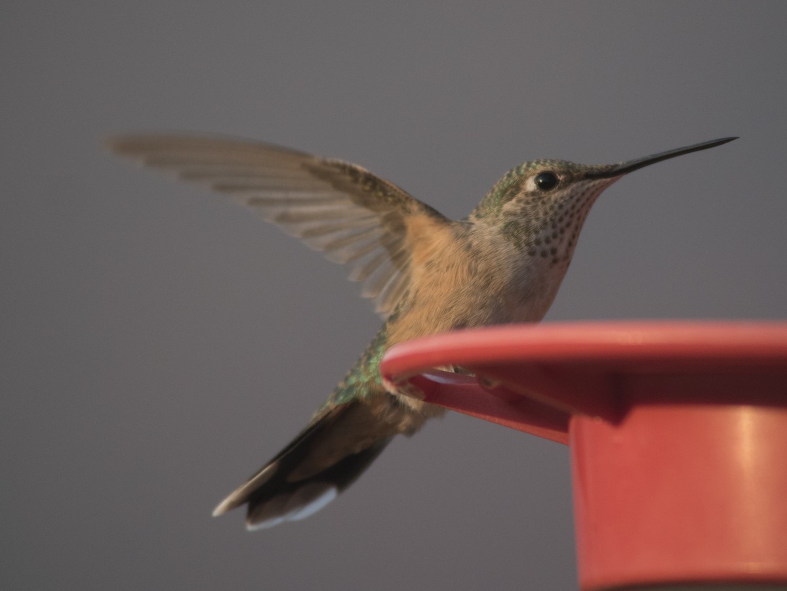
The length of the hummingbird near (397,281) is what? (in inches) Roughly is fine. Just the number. 3
